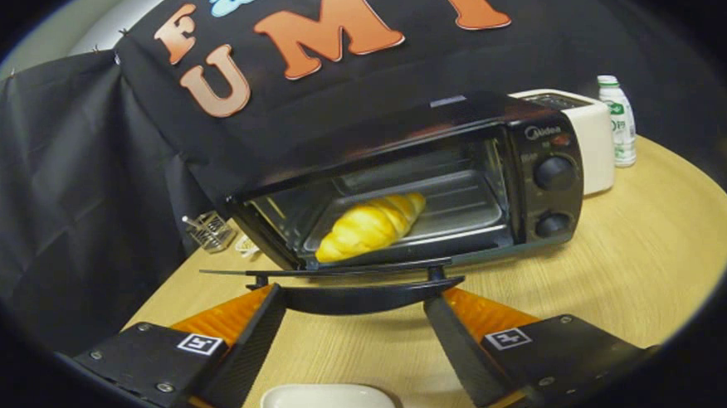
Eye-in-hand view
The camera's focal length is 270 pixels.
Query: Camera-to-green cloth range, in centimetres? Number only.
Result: Not in this picture.
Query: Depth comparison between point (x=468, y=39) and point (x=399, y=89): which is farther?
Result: point (x=399, y=89)
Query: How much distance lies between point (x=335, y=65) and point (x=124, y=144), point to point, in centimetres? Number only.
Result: 90.6
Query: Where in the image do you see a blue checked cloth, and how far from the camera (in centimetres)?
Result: No blue checked cloth visible.
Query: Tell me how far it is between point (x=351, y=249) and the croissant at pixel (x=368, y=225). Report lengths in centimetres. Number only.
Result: 3.4
